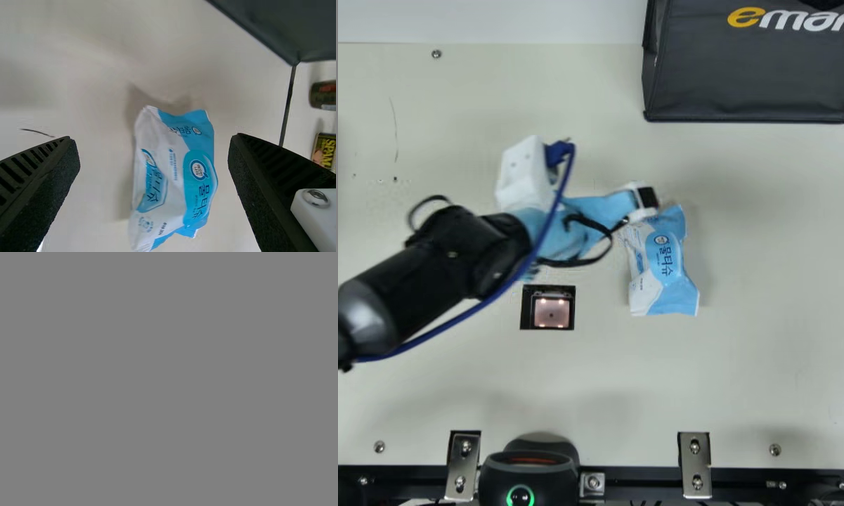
**Question:** How far away from the viewer does the spot at pixel (x=71, y=56) sit? [cm] Leave out the unit.
**Answer:** 16.6

**Question:** Is it the spot at pixel (x=205, y=18) or the pack at (x=175, y=176) that's closer to the camera?
**Answer:** pack at (x=175, y=176)

**Question:** Order the spot at pixel (x=105, y=231) and the spot at pixel (x=74, y=158) by distance to the camera: which is closest?
**Answer:** spot at pixel (x=74, y=158)

**Question:** What is the direct line distance between the spot at pixel (x=147, y=85) and the pack at (x=175, y=176)? [cm] Leave out the unit.
**Answer:** 9.6

**Question:** Is distance camera to the spot at pixel (x=147, y=85) smaller than 46 cm? (Y/N)
**Answer:** Y

**Question:** How far does the spot at pixel (x=69, y=33) lie from the point of view of this shot? [cm] Leave out the unit.
**Answer:** 16.3

**Question:** distance from camera to the spot at pixel (x=232, y=37)? [cm] Leave out the unit.
**Answer:** 27.1

